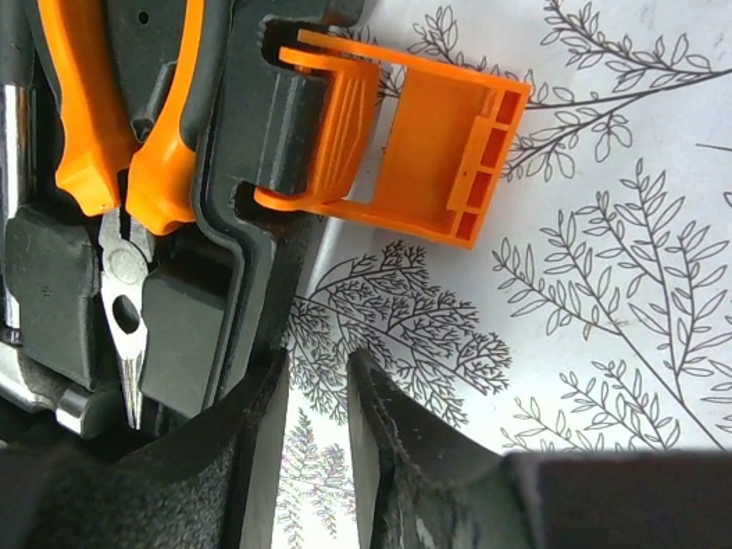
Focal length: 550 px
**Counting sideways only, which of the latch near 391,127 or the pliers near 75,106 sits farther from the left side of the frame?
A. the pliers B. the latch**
B.

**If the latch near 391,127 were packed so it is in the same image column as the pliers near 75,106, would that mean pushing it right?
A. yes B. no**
B.

